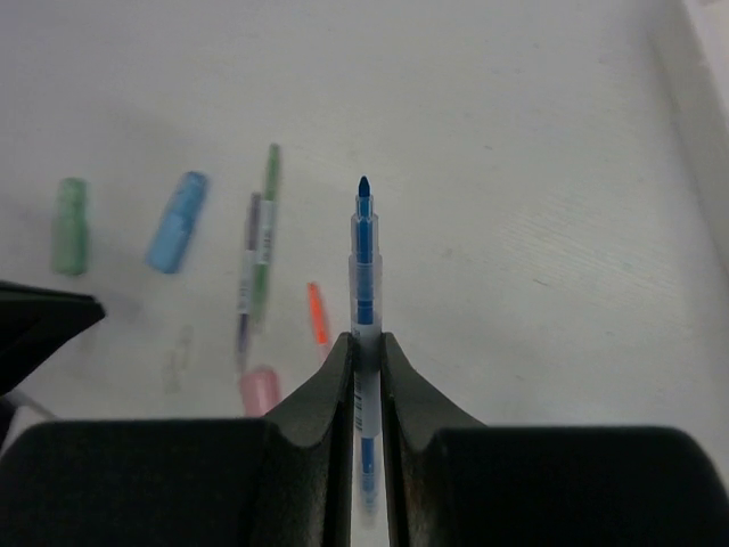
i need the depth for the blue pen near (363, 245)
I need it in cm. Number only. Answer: 13.1
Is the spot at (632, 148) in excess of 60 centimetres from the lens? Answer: no
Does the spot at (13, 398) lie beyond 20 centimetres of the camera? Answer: yes
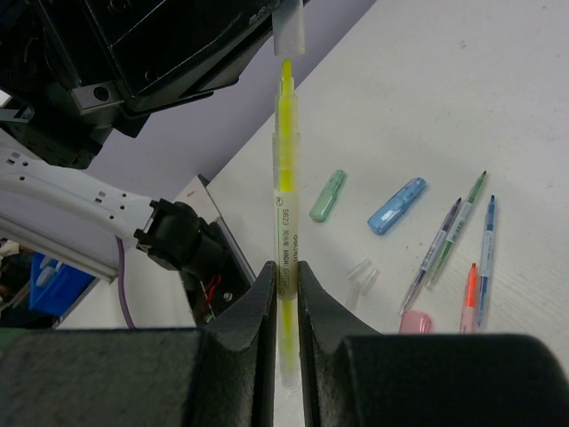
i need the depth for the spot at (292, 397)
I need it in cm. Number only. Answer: 37.9
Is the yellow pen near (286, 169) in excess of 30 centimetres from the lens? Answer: no
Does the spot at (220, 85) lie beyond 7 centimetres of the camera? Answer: yes
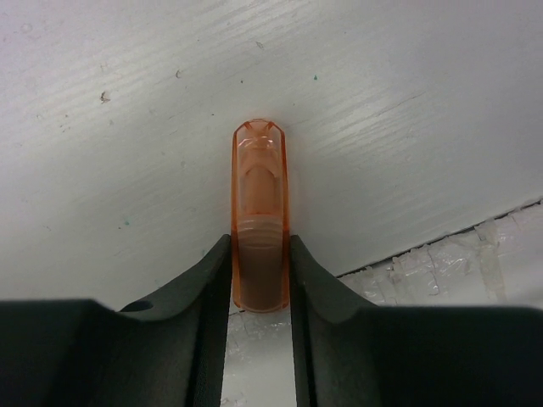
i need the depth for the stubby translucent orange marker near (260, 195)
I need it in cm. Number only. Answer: 13.3
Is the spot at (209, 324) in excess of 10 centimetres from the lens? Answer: no
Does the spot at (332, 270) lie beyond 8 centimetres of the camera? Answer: yes
